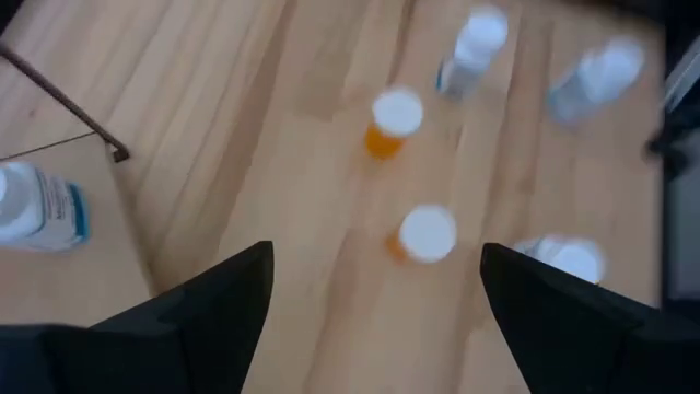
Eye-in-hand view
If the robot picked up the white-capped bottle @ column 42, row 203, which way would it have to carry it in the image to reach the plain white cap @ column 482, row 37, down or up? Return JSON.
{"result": "up"}
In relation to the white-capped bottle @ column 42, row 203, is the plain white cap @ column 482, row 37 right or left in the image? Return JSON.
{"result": "right"}
